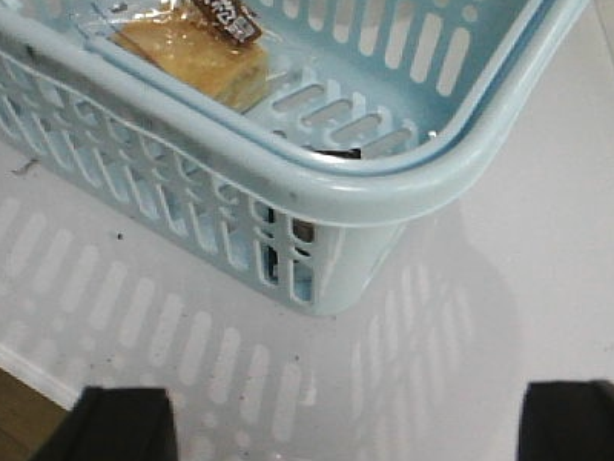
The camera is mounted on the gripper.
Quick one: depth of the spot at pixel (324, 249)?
The camera is 12.8 inches from the spot at pixel (324, 249).
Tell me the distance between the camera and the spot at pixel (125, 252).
17.2 inches, roughly.
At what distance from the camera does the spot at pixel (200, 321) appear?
16.5 inches.
